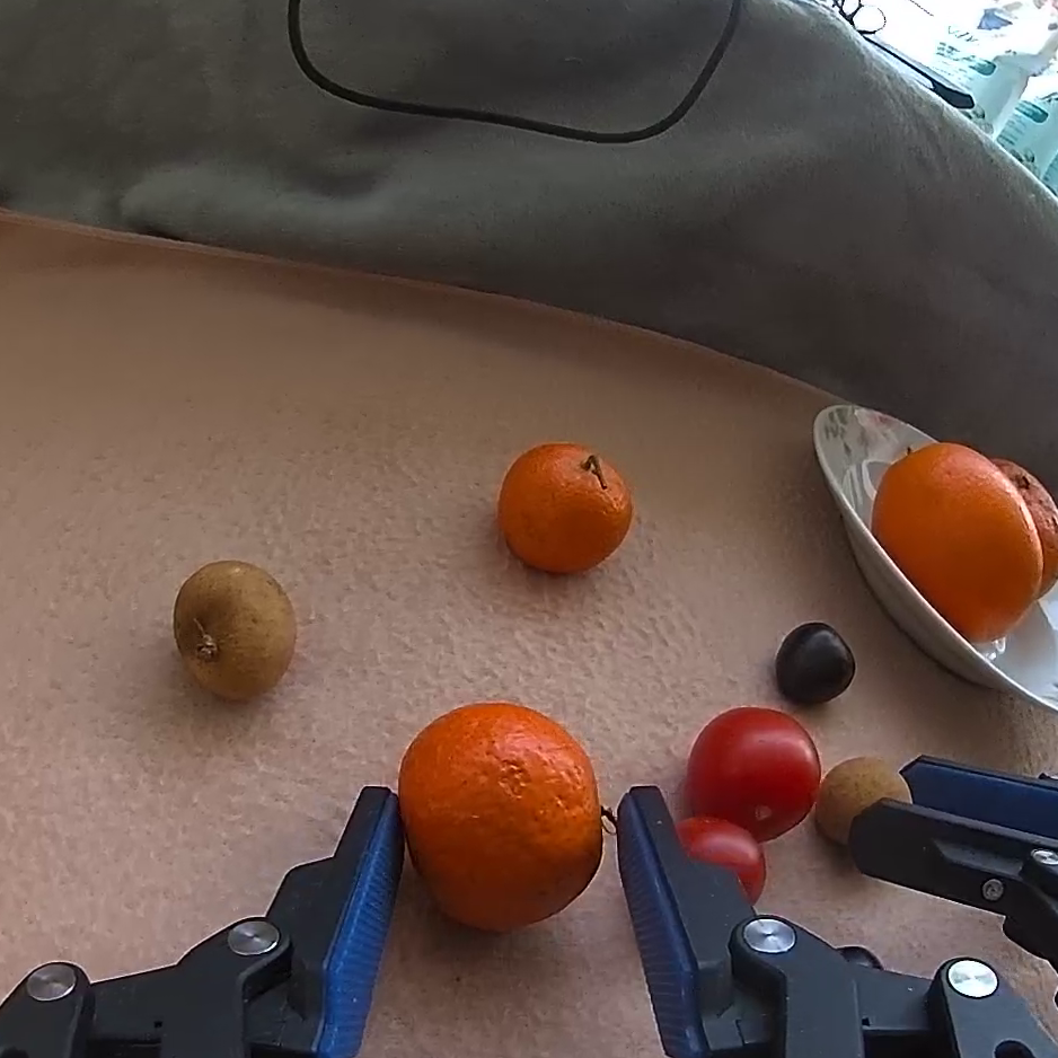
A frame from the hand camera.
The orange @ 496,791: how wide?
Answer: 33 millimeters.
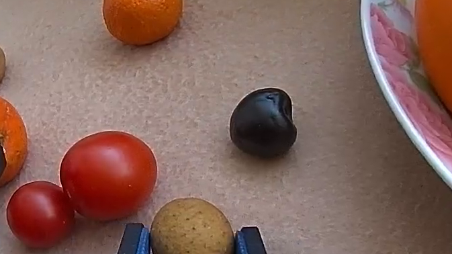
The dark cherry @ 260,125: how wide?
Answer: 22 millimeters.
